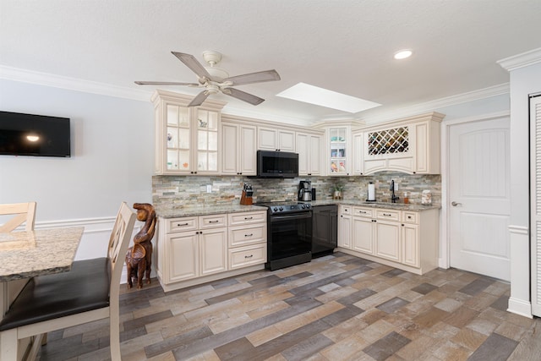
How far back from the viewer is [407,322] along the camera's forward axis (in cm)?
235

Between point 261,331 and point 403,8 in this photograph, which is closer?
point 403,8

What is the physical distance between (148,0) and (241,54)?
2.90 ft

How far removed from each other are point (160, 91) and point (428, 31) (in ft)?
9.27

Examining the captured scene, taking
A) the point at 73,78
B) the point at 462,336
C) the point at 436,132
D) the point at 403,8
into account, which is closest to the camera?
the point at 403,8

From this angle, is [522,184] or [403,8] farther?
[522,184]

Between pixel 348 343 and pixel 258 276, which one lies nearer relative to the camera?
pixel 348 343

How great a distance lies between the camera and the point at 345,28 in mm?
2006

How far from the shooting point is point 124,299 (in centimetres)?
281

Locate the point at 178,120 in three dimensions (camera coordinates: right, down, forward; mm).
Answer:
(-1196, -783, 3322)

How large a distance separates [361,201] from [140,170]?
11.9 feet

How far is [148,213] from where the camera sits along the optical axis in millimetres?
3109

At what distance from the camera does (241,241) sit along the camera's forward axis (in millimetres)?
3494

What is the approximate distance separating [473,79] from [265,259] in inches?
138

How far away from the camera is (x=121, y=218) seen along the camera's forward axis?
203 cm

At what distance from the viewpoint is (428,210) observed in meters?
3.65

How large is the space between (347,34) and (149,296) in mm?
3324

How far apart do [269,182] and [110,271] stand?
9.57ft

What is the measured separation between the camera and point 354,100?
435 cm

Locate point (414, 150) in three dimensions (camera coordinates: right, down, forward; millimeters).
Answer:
(2160, -443, 3818)

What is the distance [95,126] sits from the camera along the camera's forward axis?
3.15 m

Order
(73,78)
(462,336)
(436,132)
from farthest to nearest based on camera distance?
(436,132) → (73,78) → (462,336)

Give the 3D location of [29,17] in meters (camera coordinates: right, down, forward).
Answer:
(-1.76, -1.19, 1.86)
